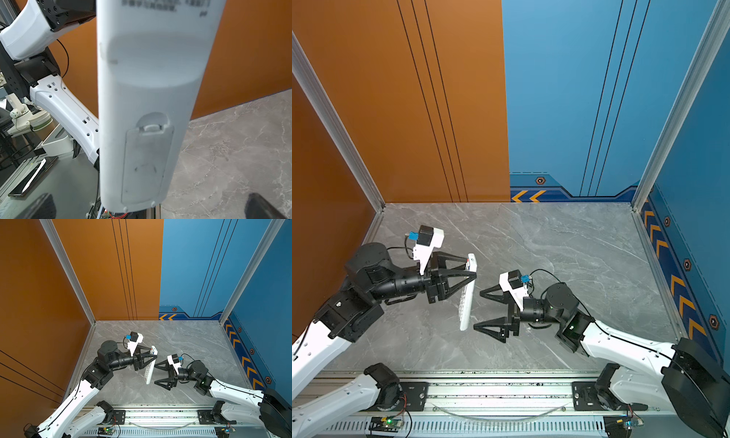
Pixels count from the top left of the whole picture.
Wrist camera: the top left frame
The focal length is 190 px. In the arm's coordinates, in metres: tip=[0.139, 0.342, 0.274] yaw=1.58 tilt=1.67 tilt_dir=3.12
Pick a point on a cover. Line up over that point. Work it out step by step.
Cover: at (145, 165)
Where the gripper would land: (150, 202)
Offset right in the image ≈ 0.000 m
Offset up in the image ≈ 0.015 m
Image right, in the arm's axes = (cos(yaw), sin(yaw)) = (cos(1.58), sin(1.58)) = (-0.009, 1.000)
Image up, in the arm's axes = (-sin(yaw), cos(yaw)) = (-1.000, -0.009)
Move = offset right · image right + offset up · image up = 0.000 · (-0.009, 1.000) + 0.015 · (-1.000, -0.009) = (-0.015, 0.000) m
Goal = tip + move = (0.139, 0.342) + (-0.015, 0.000) = (0.124, 0.342) m
Length of the move = √((-0.015)² + 0.000²) = 0.015 m
Lined up to begin with (within 0.02 m)? 0.015 < 0.02, so yes
